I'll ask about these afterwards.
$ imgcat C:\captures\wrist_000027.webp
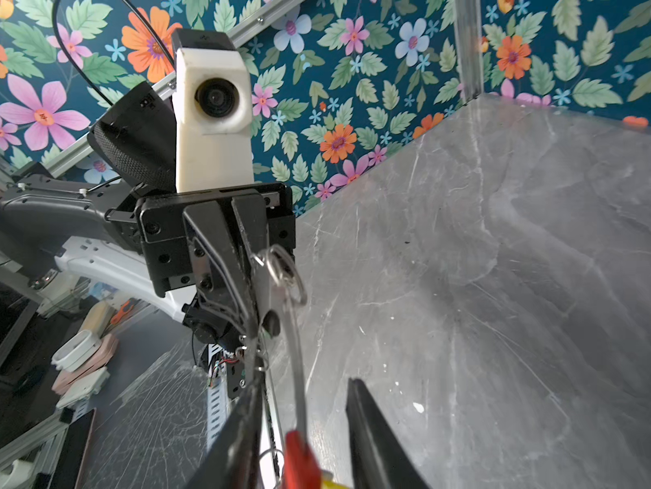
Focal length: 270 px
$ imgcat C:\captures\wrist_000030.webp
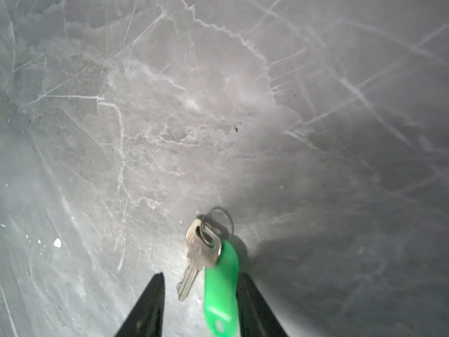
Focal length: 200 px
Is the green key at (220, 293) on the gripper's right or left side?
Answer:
right
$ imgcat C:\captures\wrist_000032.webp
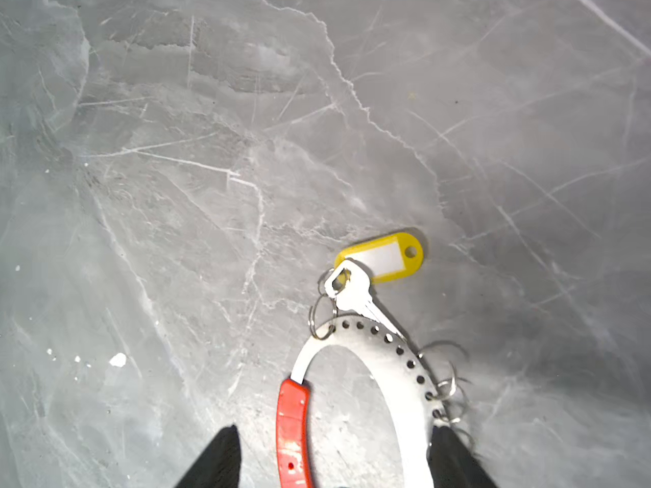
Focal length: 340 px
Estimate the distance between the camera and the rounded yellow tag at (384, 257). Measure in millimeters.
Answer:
184 millimetres
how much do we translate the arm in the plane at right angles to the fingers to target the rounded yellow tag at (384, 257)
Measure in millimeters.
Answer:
right 30 millimetres, then up 0 millimetres
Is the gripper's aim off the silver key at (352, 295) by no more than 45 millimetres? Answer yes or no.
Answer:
yes
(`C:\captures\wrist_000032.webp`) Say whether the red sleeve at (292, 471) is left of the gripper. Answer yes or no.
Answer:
yes
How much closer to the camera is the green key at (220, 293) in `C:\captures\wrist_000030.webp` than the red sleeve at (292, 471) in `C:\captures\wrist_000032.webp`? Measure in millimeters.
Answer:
79 millimetres
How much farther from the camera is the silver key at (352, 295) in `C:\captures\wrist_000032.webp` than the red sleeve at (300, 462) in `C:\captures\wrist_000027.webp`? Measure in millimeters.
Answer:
114 millimetres
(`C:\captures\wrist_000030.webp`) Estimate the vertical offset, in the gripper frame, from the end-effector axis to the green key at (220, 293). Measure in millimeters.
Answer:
down 14 millimetres
